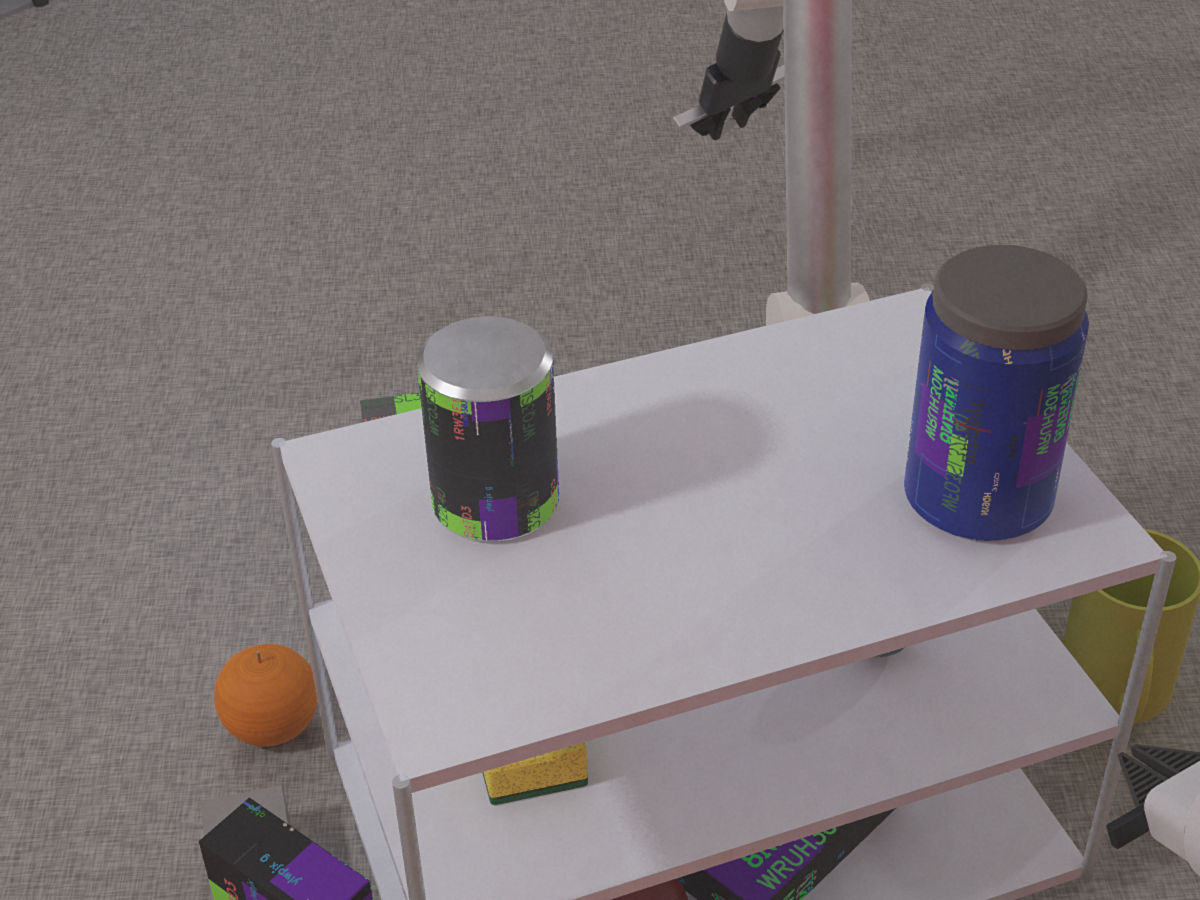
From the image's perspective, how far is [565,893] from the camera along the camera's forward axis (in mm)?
997

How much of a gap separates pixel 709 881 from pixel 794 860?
2.20 inches

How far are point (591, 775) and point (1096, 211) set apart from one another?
38.91 inches

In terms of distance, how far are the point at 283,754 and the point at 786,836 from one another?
0.413 meters

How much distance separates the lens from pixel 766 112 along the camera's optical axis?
1957 mm

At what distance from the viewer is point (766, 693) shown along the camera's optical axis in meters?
1.108

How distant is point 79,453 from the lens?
153.4 centimetres

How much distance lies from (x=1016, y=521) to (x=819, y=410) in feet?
0.517

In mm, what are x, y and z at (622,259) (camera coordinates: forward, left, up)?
(1744, -22, 186)

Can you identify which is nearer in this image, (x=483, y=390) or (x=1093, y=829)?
(x=483, y=390)

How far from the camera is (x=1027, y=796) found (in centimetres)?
121.8

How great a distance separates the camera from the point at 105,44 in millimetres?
2109

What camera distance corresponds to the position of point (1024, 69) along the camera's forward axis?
2.020 metres

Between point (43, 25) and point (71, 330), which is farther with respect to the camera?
point (43, 25)

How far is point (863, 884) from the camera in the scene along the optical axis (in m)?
1.166

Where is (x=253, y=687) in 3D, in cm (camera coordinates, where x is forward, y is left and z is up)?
(123.9, 24.0, -16.5)

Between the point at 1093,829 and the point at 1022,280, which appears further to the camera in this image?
the point at 1093,829
